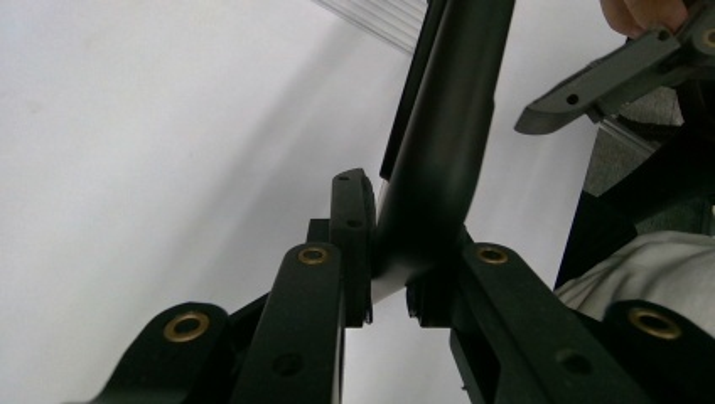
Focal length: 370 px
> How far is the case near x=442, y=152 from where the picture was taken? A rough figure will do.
64 millimeters
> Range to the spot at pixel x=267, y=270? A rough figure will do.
224 millimeters
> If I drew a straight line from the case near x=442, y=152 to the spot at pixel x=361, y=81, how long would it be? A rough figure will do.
234 millimeters
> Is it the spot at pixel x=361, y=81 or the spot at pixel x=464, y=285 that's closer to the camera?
The spot at pixel x=464, y=285
